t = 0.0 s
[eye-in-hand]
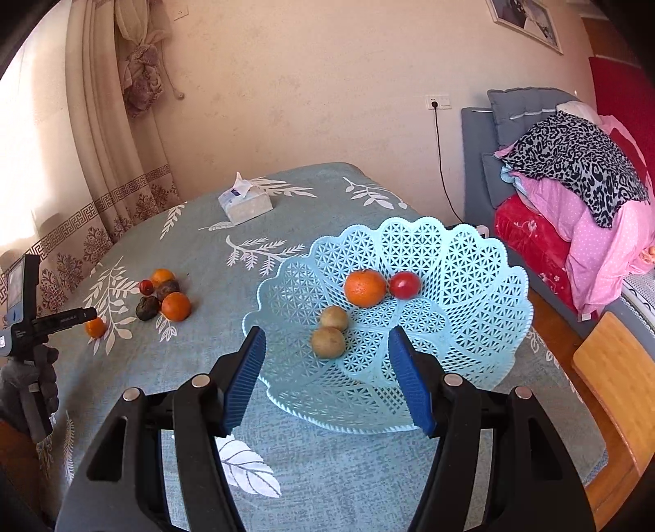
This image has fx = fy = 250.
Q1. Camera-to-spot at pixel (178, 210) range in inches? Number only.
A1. 24.8

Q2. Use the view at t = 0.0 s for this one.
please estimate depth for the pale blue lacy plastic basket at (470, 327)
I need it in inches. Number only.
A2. 6.8

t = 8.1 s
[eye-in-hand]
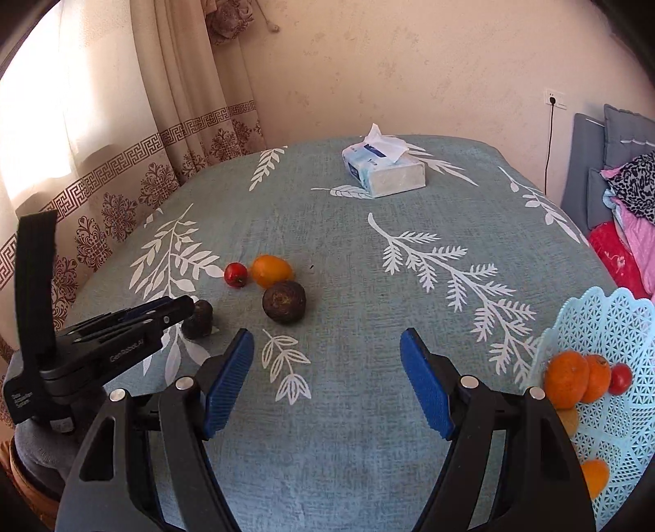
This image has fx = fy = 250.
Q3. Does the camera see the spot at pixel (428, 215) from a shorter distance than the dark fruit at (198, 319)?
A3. No

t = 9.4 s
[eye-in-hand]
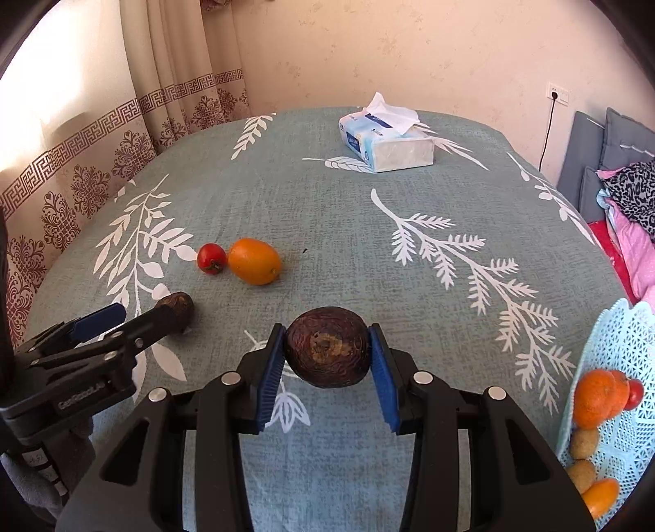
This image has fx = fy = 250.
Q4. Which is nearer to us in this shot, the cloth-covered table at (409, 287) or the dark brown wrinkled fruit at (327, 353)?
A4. dark brown wrinkled fruit

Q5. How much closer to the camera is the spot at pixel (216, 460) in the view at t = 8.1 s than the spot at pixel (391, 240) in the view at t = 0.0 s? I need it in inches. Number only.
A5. 5.2

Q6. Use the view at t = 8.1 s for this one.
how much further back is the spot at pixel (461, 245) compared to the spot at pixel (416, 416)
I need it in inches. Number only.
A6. 4.4

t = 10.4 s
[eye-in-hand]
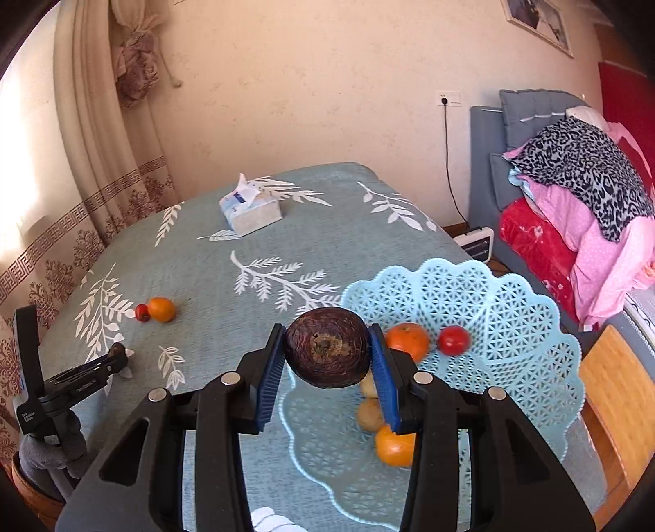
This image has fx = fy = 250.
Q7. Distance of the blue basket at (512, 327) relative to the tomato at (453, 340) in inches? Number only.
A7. 2.3

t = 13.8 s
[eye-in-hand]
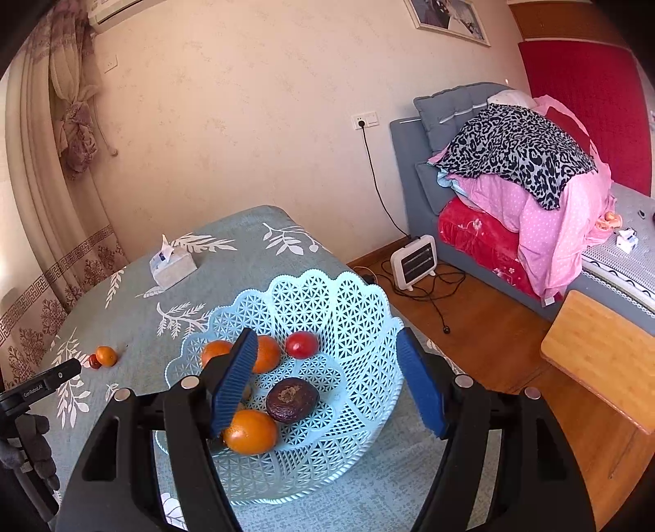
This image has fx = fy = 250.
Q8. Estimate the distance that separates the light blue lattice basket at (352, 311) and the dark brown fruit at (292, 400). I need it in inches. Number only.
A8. 3.7

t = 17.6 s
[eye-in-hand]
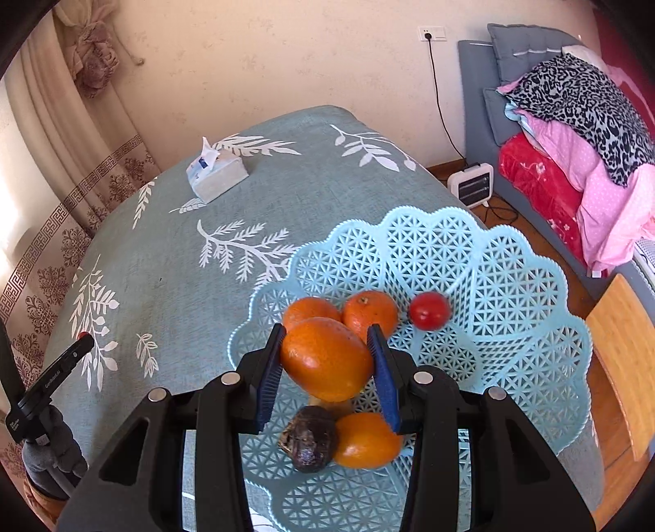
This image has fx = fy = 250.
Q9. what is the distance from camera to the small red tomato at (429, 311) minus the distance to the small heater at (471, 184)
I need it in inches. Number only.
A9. -36.9

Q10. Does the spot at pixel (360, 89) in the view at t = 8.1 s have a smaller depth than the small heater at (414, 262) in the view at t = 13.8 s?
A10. Yes

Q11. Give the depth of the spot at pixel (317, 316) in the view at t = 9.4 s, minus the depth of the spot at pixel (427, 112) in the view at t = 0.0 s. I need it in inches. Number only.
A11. -42.9

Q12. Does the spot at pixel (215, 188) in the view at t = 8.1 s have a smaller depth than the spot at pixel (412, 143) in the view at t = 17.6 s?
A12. Yes

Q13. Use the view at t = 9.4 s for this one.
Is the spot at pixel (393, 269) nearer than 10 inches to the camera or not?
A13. Yes

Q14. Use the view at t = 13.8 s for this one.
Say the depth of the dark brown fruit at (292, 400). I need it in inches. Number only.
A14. 6.6

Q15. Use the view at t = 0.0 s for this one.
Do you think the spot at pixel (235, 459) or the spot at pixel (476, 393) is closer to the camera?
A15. spot at pixel (476, 393)

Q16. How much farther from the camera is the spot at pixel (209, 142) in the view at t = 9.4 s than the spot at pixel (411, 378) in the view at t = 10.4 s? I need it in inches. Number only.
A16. 14.2

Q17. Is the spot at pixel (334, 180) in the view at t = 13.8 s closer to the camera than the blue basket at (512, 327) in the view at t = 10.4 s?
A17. No

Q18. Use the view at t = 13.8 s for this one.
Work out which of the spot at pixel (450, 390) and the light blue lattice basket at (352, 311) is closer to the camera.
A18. spot at pixel (450, 390)

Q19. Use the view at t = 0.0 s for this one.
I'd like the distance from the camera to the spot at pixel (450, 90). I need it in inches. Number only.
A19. 44.4

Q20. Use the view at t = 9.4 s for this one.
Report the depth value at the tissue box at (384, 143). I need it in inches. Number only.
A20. 10.5

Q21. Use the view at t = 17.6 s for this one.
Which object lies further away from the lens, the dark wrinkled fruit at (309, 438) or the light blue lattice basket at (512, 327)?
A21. light blue lattice basket

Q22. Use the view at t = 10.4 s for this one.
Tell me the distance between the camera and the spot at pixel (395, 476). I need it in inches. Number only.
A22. 4.7

